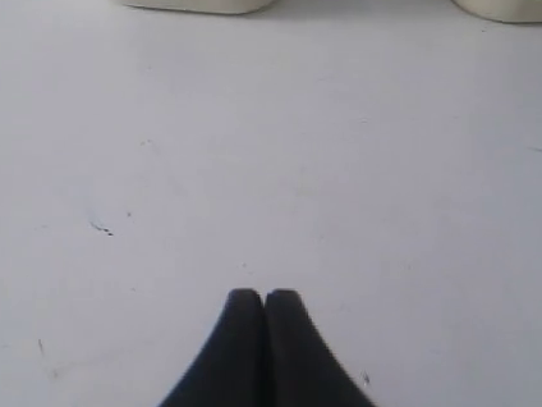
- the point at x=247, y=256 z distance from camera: 0.32 m
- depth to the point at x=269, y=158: 0.37 m
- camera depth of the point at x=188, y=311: 0.29 m
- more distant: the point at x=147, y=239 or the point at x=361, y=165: the point at x=361, y=165
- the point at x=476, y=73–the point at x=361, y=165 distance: 0.14 m
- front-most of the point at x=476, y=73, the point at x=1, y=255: the point at x=1, y=255
